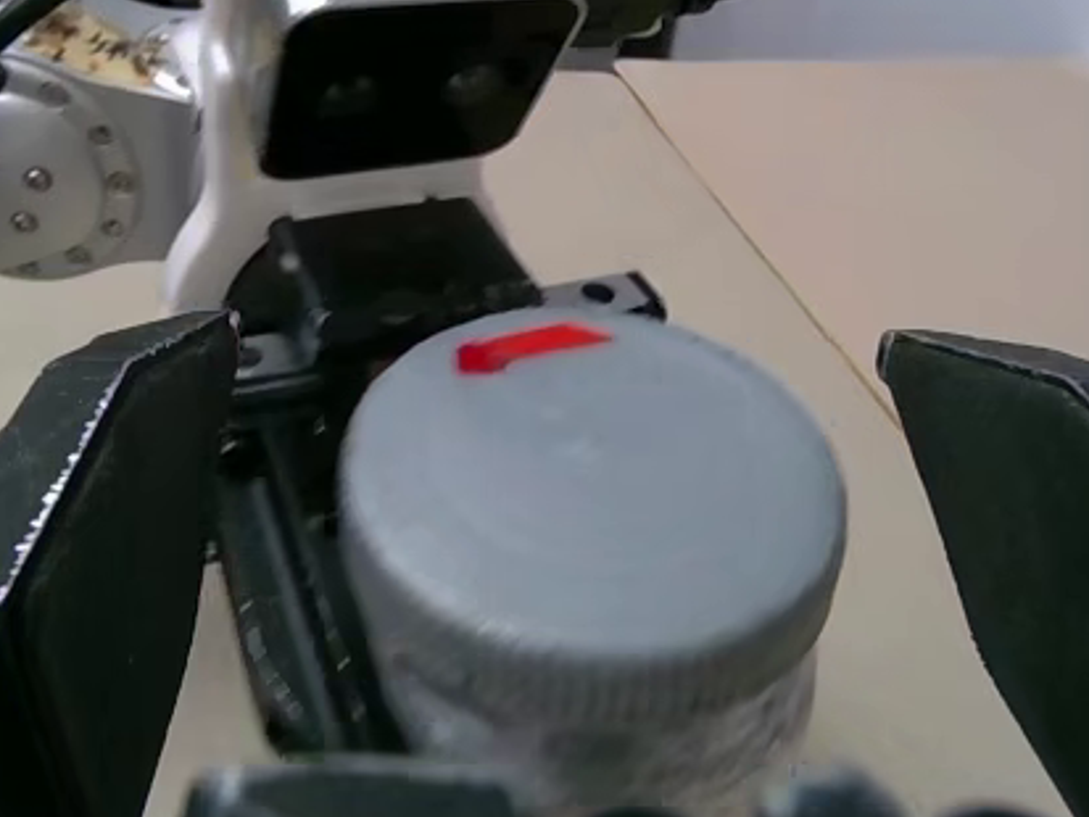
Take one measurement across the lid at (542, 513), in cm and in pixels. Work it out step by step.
Actual size ≈ 4.7 cm
Endpoints: (344, 513), (842, 513)
Size in the image = 842 - 344 = 498 px
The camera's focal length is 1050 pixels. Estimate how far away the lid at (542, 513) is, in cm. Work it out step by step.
Depth = focal length · actual size / size in the image = 1050 · 4.7 / 498 = 9.9 cm
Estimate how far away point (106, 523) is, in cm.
6.8
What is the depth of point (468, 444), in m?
0.101
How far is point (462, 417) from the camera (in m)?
0.105
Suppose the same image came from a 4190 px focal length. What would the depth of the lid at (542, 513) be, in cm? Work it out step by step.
Depth = focal length · actual size / size in the image = 4190 · 4.7 / 498 = 39.5 cm
